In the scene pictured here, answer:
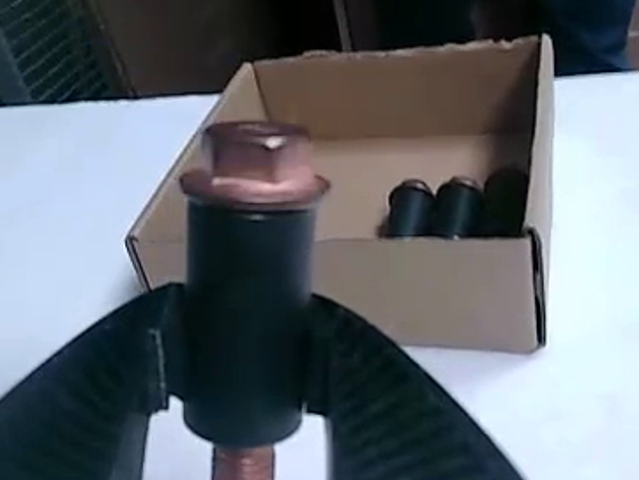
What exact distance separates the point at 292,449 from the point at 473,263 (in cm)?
8.7

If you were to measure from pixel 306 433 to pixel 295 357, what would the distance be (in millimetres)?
155

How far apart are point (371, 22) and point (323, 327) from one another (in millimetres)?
1064

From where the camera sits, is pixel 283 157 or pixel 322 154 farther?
pixel 322 154

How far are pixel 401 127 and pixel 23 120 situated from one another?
0.951ft

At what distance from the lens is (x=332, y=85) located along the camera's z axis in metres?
0.410

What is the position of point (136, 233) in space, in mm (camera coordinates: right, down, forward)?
(-70, -2, 304)

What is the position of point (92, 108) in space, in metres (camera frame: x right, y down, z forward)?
(-0.159, -0.092, 0.547)

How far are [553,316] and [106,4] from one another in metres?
1.038

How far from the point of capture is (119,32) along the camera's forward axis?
1.200 m

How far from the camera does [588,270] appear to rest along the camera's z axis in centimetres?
31.5

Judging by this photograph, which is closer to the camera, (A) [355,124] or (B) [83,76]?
(A) [355,124]

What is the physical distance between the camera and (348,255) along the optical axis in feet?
0.910

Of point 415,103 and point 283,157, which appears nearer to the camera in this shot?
point 283,157

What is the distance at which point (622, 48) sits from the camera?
1.022 m

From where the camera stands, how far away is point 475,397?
0.902 feet

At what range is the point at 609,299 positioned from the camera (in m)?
0.301

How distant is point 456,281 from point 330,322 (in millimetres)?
150

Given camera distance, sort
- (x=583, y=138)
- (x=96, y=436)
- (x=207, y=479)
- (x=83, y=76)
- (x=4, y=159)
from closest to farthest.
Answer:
(x=96, y=436)
(x=207, y=479)
(x=583, y=138)
(x=4, y=159)
(x=83, y=76)

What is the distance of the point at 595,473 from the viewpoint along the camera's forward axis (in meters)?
0.245

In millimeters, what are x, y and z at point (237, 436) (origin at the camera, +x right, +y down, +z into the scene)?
(-13, 31, 129)

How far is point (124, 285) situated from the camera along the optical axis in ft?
1.198

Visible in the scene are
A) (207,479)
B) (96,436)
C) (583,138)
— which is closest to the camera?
(96,436)
